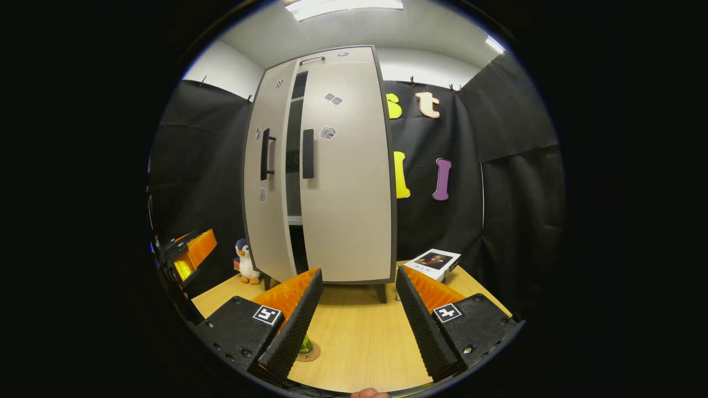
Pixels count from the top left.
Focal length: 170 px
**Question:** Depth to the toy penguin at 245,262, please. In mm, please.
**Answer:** The camera is 545 mm from the toy penguin at 245,262.

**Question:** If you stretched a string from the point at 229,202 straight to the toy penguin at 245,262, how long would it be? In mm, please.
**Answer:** Around 552 mm.

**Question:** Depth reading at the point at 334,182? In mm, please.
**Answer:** Close to 415 mm.

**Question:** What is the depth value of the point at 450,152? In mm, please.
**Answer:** Its depth is about 826 mm.

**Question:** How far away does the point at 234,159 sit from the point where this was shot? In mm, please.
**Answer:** 820 mm from the camera.

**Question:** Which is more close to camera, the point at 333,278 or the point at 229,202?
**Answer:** The point at 333,278 is closer.

